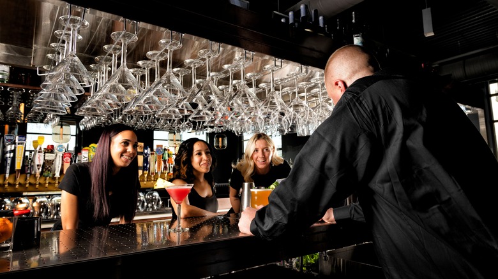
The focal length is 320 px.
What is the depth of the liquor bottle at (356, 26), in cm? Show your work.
Opposite edges: (355, 11), (358, 45)
Physical size ≈ 22.7 cm
Apparent size = √((358 − 355)² + (45 − 11)²) = 34 px
Distance = focal length × physical size / apparent size = 320 × 22.7 / 34 = 213.6 cm
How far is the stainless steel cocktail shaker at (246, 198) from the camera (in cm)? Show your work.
Opposite edges: (246, 182), (242, 211)
Physical size ≈ 17.2 cm
Apparent size = √((246 − 242)² + (211 − 182)²) = 29 px
Distance = focal length × physical size / apparent size = 320 × 17.2 / 29 = 189.8 cm
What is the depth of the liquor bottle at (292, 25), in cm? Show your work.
Opposite edges: (290, 10), (294, 36)
Physical size ≈ 14.5 cm
Apparent size = √((294 − 290)² + (36 − 10)²) = 26 px
Distance = focal length × physical size / apparent size = 320 × 14.5 / 26 = 178.5 cm
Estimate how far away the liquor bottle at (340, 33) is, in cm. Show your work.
Opposite edges: (338, 17), (340, 46)
Physical size ≈ 17.8 cm
Apparent size = √((340 − 338)² + (46 − 17)²) = 29 px
Distance = focal length × physical size / apparent size = 320 × 17.8 / 29 = 196.4 cm
